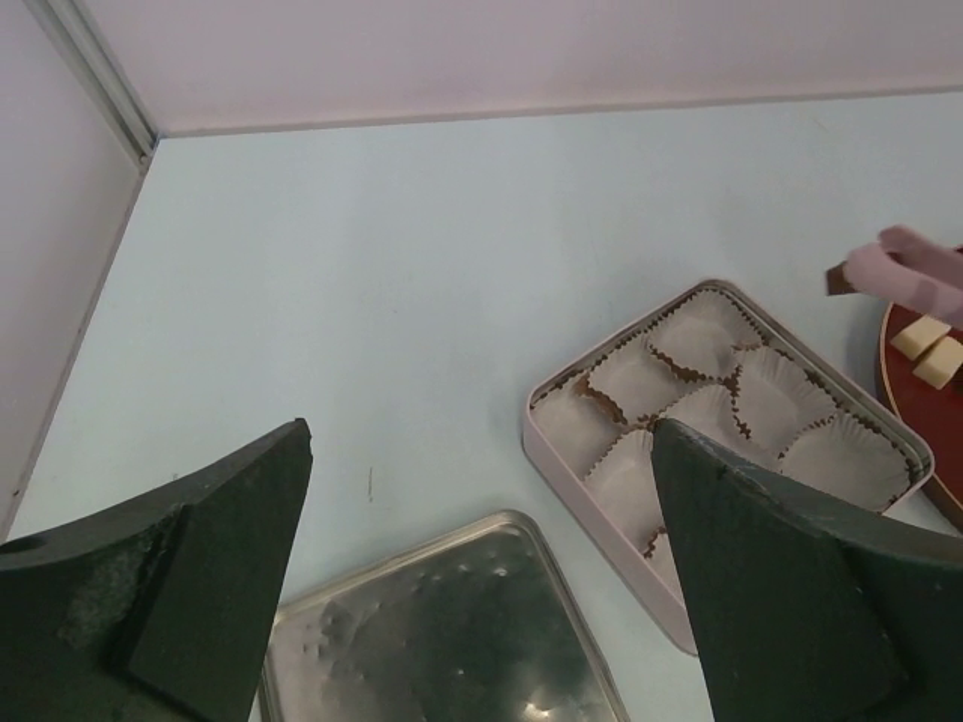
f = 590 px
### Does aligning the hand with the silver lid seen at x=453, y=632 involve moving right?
no

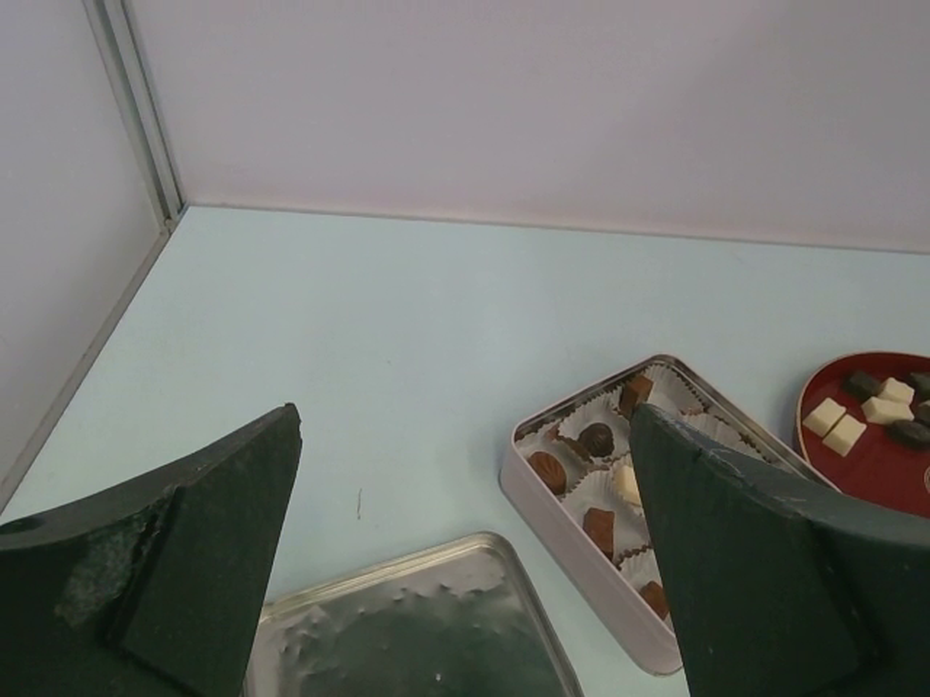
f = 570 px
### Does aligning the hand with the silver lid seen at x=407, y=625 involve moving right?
no

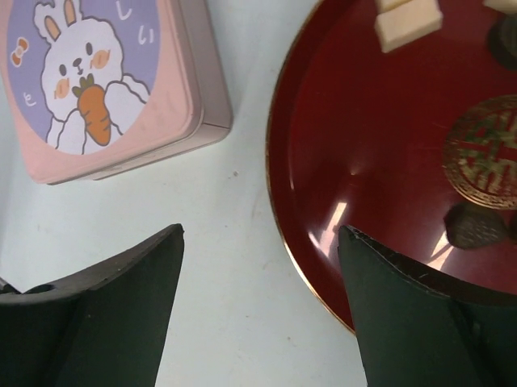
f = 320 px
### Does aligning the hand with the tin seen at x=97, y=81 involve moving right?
no

